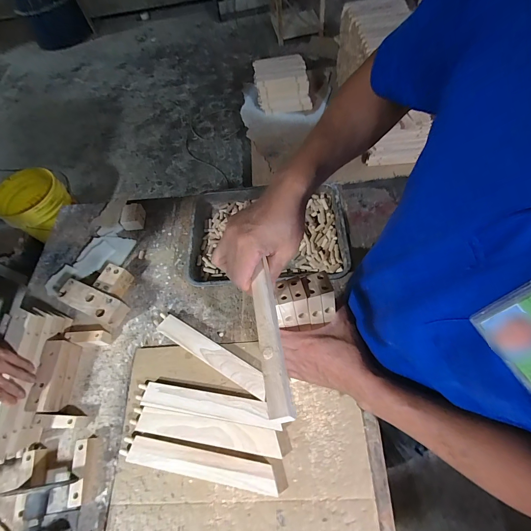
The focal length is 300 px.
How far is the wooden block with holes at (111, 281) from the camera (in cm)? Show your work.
Edge pixels: (100, 273), (129, 288)
Physical span ≈ 8.2 cm
Span in pixels = √((129 − 100)² + (288 − 273)²) = 33 px
Distance from the camera = focal length × physical span / span in pixels = 300 × 8.2 / 33 = 74.5 cm
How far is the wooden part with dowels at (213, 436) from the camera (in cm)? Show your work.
Edge pixels: (138, 420), (291, 447)
Physical span ≈ 30.4 cm
Span in pixels = √((291 − 138)² + (447 − 420)²) = 155 px
Distance from the camera = focal length × physical span / span in pixels = 300 × 30.4 / 155 = 58.8 cm
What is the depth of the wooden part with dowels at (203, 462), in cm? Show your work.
Edge pixels: (120, 451), (286, 480)
Physical span ≈ 31.2 cm
Span in pixels = √((286 − 120)² + (480 − 451)²) = 169 px
Distance from the camera = focal length × physical span / span in pixels = 300 × 31.2 / 169 = 55.4 cm
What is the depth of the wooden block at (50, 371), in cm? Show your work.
Edge pixels: (66, 340), (42, 413)
Physical span ≈ 16.8 cm
Span in pixels = √((66 − 42)² + (413 − 340)²) = 77 px
Distance from the camera = focal length × physical span / span in pixels = 300 × 16.8 / 77 = 65.5 cm
